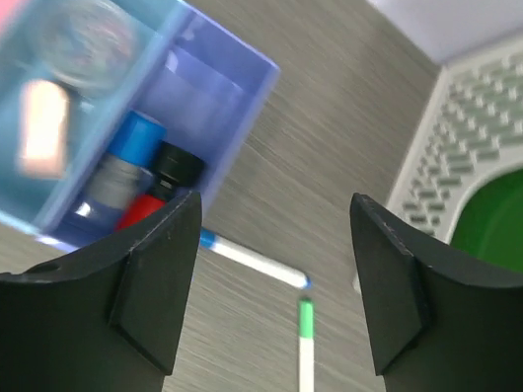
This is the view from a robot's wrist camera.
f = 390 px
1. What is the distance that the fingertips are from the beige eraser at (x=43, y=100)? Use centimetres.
17.9
